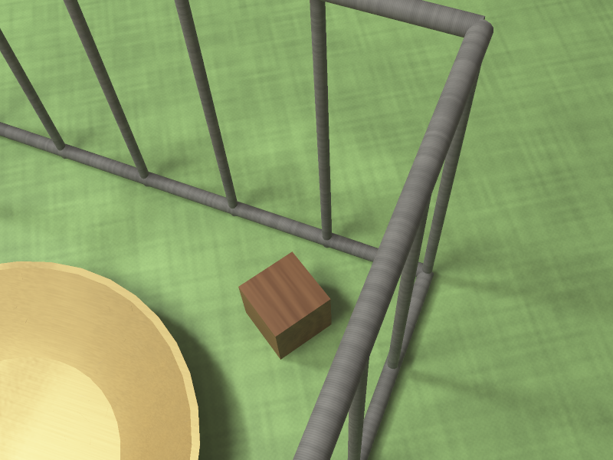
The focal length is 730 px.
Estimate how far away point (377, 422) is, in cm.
28.5
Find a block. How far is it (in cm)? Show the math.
Position in the image: (286, 304)
Opposite edges: (263, 270), (310, 338)
Span in the image = √((310 - 263)² + (338 - 270)²) = 83 px
Physical span ≈ 3.6 cm
Depth = focal length · physical span / span in the image = 730 · 3.6 / 83 = 31.7 cm
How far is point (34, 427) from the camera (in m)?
0.293
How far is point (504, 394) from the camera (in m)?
0.296
